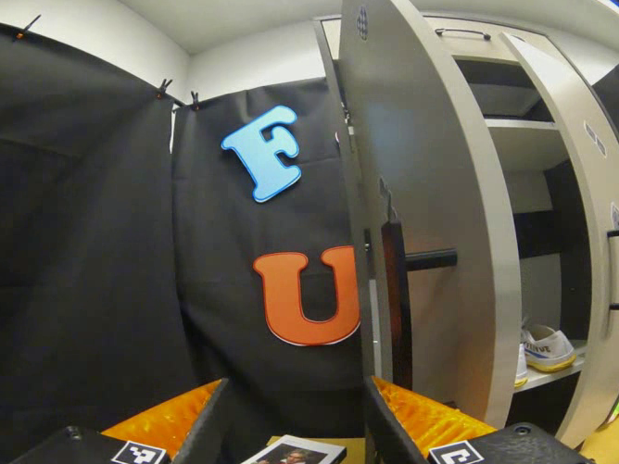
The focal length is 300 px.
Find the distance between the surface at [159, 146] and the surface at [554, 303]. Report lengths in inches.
49.1in
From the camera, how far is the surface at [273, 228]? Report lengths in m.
0.907m
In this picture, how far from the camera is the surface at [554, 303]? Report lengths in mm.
514mm
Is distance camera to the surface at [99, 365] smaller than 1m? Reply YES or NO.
YES
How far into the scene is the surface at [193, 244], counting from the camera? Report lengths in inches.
35.4in
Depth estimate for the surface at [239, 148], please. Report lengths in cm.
95.9cm
